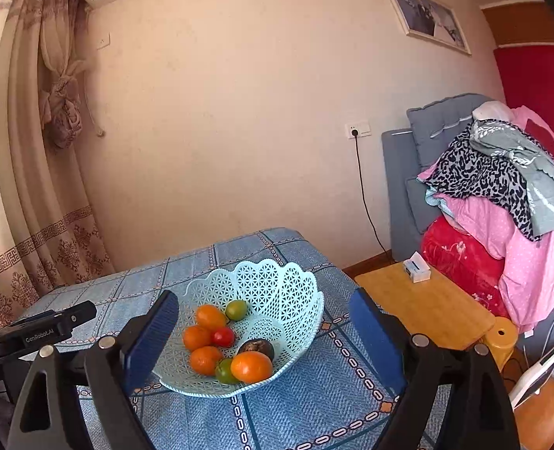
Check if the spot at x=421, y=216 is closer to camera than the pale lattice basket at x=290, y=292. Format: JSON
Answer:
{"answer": false}
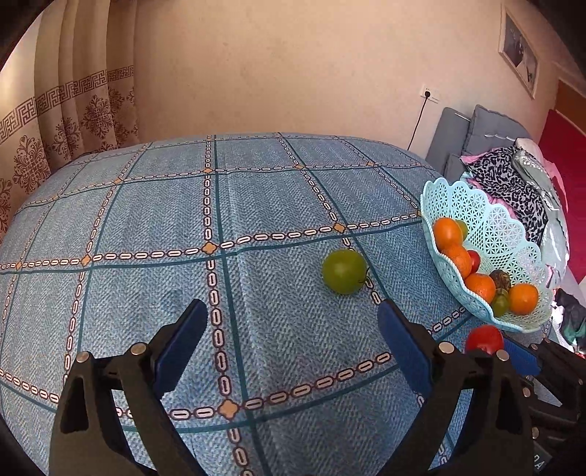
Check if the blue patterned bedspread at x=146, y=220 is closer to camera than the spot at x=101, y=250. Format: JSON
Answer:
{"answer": false}
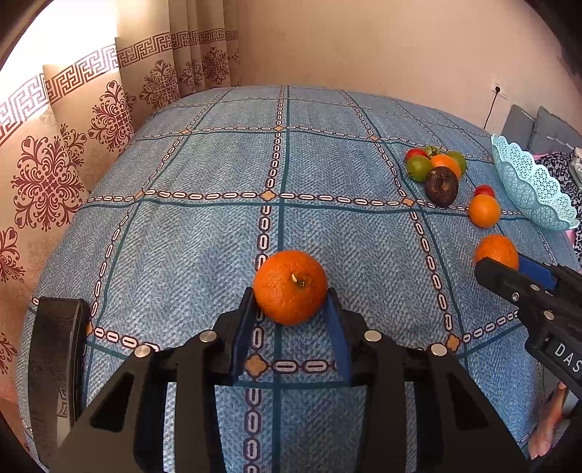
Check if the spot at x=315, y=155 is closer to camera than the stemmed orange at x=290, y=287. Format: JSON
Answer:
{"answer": false}
